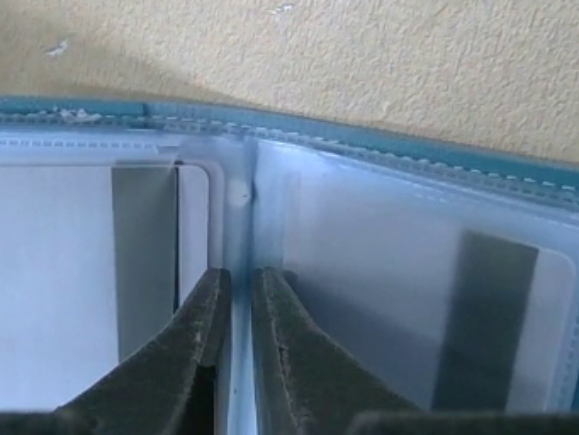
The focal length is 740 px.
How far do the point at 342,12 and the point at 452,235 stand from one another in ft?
0.146

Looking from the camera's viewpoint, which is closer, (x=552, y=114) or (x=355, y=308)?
(x=552, y=114)

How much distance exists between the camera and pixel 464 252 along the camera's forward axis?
13.4cm

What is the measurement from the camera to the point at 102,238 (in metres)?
0.144

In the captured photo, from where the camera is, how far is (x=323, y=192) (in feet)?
0.465

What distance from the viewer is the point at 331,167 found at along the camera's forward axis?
0.460 feet

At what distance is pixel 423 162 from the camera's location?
0.134 m

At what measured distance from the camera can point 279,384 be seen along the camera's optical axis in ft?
0.289

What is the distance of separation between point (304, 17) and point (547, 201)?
5.4 centimetres

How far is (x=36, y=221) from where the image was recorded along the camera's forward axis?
0.140 m

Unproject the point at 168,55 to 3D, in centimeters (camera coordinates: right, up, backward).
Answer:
(-2.5, 3.3, -14.9)

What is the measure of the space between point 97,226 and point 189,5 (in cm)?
4.7

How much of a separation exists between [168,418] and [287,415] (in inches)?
0.48

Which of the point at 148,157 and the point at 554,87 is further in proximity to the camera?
the point at 148,157

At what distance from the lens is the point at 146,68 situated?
0.152 m

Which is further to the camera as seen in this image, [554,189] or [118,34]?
[118,34]

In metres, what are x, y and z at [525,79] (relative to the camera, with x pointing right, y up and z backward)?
(0.039, 0.023, -0.124)

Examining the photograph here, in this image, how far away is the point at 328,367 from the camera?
0.304 ft

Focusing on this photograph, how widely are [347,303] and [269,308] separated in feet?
0.096

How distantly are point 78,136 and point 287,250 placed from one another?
46mm

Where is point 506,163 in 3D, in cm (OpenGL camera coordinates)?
(3.7, 0.9, -12.8)
